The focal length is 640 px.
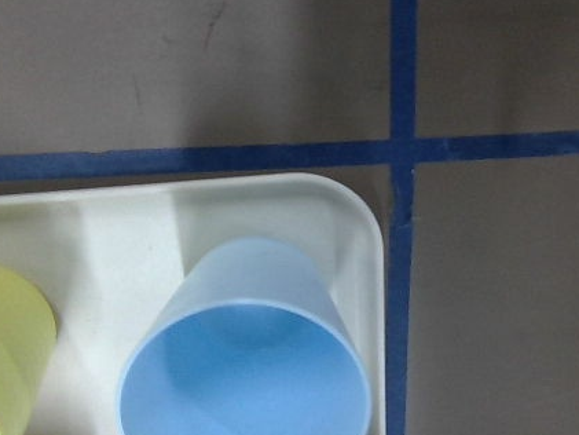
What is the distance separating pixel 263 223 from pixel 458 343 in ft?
0.370

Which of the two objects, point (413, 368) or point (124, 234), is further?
point (413, 368)

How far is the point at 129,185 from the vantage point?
274mm

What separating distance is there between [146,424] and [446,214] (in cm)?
15.4

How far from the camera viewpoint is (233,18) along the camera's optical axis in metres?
0.255

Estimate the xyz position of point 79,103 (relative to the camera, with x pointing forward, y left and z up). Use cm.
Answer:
(26.4, 8.4, 4.6)

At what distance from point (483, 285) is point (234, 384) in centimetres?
12.4

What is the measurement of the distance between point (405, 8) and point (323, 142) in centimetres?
6.3

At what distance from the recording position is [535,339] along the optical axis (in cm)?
30.3

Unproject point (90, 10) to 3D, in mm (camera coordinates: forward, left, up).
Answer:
(253, 76, 80)

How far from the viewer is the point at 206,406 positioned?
24.2cm

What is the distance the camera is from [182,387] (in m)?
0.240

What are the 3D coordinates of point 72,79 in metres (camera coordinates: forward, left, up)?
(0.261, 0.086, 0.055)

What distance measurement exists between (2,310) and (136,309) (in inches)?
2.24

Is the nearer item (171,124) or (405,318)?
(171,124)

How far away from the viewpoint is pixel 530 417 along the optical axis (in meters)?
0.318

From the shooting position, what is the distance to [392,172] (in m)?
0.275

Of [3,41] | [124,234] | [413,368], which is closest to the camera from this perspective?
[3,41]

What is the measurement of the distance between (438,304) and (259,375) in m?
0.093

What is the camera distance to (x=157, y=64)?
26.0 cm

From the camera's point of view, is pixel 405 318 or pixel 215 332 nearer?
pixel 215 332

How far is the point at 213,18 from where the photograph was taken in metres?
0.255

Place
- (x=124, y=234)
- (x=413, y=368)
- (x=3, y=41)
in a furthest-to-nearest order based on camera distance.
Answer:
(x=413, y=368) → (x=124, y=234) → (x=3, y=41)
